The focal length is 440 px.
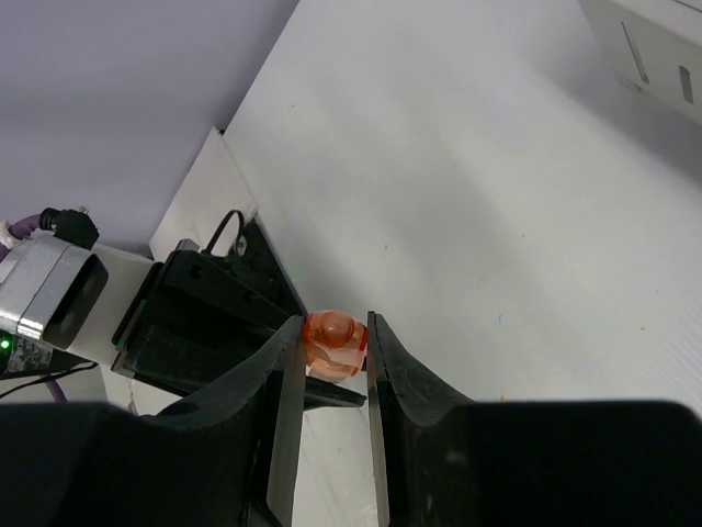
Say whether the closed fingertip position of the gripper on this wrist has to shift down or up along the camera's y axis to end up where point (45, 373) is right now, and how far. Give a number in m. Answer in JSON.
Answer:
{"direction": "down", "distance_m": 0.043}

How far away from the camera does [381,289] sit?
0.439 metres

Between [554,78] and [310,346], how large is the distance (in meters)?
0.308

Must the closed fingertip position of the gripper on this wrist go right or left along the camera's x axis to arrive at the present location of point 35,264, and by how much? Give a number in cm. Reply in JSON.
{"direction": "left", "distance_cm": 12.9}

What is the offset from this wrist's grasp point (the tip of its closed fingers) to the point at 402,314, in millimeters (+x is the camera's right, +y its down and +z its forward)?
(52, 27, 271)

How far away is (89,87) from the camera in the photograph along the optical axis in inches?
21.02

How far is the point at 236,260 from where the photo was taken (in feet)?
1.945

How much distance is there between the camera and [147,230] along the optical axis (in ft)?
2.514

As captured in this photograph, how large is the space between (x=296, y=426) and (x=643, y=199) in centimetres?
29.2

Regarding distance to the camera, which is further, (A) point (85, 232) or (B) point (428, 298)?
(B) point (428, 298)

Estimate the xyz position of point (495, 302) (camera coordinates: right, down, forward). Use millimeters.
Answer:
(118, 30, 360)

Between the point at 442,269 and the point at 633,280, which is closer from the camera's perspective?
the point at 633,280

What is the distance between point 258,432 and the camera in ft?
0.238

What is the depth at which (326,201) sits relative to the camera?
0.495m

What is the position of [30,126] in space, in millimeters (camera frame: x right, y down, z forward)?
(-405, -175, 537)

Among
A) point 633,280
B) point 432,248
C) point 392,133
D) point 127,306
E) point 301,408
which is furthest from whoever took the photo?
point 392,133

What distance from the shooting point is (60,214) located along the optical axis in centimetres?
19.3

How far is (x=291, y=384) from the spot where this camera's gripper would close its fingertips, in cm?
4.6

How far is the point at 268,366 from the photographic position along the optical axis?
0.096 metres

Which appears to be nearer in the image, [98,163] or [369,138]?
[369,138]

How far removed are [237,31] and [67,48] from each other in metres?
0.201

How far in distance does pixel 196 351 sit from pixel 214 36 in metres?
0.492

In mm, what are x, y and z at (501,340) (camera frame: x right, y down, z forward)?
(122, 61, 355)

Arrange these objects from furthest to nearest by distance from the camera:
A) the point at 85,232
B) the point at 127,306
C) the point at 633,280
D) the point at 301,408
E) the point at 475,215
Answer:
1. the point at 475,215
2. the point at 633,280
3. the point at 127,306
4. the point at 85,232
5. the point at 301,408

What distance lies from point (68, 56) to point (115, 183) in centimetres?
20.3

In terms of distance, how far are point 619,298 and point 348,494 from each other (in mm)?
327

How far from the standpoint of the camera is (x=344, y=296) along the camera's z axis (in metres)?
0.470
